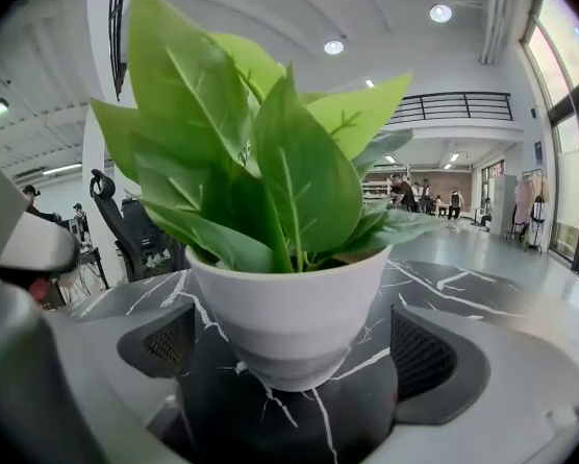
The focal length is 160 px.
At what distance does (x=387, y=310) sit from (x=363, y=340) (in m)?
0.05

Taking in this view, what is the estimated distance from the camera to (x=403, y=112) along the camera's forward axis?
3.19m

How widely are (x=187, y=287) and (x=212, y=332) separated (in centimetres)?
10.7

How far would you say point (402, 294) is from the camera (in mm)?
166

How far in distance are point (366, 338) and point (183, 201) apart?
0.18m

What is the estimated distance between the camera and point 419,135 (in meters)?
2.99

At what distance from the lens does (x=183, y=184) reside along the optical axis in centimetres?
8.0

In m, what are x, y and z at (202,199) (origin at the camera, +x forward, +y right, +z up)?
(0.086, -0.052, 0.019)

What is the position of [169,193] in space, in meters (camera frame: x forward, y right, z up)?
(0.078, -0.070, 0.023)

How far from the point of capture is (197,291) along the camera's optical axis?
195 mm

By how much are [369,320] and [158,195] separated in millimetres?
200

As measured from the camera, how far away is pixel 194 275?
0.780 feet

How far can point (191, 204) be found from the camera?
8.5 centimetres

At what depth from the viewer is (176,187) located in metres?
0.08
